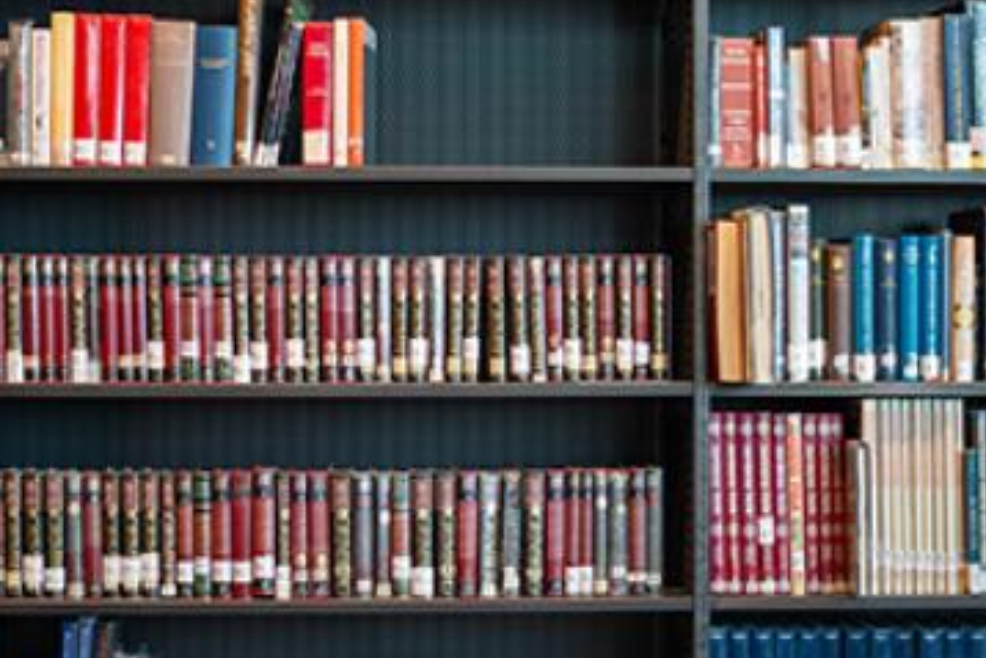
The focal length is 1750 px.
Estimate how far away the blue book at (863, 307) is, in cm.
308.0
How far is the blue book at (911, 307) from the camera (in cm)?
308.4
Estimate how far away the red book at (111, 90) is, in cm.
306.6
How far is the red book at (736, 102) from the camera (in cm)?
310.5
